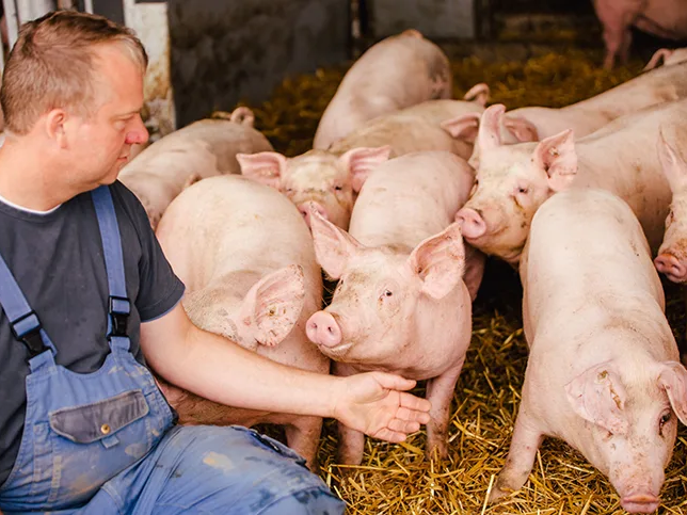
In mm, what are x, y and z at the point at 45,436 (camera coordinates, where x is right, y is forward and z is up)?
(-706, 2222, -425)

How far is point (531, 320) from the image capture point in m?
3.63

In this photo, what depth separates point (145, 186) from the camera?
179 inches

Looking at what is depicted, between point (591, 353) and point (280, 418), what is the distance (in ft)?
3.60

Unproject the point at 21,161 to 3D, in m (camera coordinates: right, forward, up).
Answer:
(-0.77, 2.24, 0.23)

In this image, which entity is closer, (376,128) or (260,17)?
(376,128)

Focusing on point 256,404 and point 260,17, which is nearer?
point 256,404

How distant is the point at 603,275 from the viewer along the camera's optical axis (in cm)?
338

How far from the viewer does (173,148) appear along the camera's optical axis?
508 cm

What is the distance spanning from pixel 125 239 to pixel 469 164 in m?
2.58

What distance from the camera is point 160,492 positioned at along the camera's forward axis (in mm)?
2374

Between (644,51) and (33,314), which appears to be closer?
(33,314)

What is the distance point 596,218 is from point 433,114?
1.91 m

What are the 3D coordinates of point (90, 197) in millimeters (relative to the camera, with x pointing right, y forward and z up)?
(-666, 2469, 157)

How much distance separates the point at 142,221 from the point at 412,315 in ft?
3.62

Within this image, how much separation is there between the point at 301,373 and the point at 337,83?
18.6 ft

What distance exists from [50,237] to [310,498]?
0.91m

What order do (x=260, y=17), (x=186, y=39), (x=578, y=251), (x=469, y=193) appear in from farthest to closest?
1. (x=260, y=17)
2. (x=186, y=39)
3. (x=469, y=193)
4. (x=578, y=251)

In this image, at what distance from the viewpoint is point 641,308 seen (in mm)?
3217

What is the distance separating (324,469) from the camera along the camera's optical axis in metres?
3.54

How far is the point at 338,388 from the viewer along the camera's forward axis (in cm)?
257

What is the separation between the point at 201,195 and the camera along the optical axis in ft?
13.7

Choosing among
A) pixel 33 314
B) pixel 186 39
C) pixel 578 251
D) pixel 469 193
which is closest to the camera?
pixel 33 314
